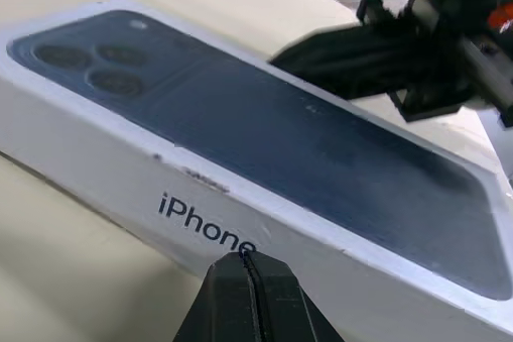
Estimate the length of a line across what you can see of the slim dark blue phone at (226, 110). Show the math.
Physical size ≈ 15.7 cm
Endpoints: (57, 27), (500, 244)
Size in pixels = √((500 − 57)² + (244 − 27)²) = 493 px
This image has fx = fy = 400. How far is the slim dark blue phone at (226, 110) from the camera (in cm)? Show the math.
Distance from the camera = focal length × physical size / size in pixels = 400 × 15.7 / 493 = 12.7 cm
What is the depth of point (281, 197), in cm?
10.0
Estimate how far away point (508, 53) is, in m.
0.15
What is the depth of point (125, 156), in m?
0.10
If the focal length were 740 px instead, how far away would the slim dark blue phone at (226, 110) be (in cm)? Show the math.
Distance from the camera = focal length × physical size / size in pixels = 740 × 15.7 / 493 = 23.6 cm
